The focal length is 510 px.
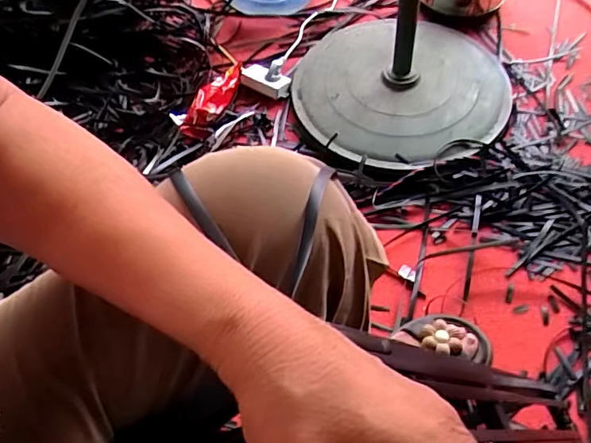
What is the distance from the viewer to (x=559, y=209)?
904mm

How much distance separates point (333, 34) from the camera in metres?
1.16

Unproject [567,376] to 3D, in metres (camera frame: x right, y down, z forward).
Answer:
(0.404, 0.231, 0.750)

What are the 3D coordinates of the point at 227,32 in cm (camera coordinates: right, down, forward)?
(-16.6, -46.0, 123.2)

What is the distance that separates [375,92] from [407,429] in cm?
93.9

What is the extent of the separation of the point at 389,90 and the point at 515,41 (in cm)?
50.8

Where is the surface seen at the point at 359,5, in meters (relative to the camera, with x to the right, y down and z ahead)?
(0.165, -0.555, 1.300)

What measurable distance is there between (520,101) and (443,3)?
0.33m

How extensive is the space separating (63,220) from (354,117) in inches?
32.03

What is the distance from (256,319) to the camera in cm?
20.5

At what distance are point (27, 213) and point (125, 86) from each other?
92.5 cm

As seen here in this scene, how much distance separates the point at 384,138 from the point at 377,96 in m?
0.10

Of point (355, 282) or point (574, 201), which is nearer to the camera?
point (355, 282)

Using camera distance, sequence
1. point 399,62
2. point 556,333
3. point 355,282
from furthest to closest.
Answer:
1. point 399,62
2. point 556,333
3. point 355,282

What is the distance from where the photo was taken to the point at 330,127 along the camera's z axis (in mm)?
1012

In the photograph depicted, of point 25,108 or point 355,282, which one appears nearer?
point 25,108

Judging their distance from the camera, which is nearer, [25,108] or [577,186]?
[25,108]

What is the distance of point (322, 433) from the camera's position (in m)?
0.18

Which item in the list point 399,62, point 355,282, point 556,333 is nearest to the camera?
point 355,282

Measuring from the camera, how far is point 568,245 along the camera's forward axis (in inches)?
34.06

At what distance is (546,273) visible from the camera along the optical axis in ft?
2.77

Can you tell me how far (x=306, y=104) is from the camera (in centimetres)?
105.3

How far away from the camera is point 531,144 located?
1000 millimetres
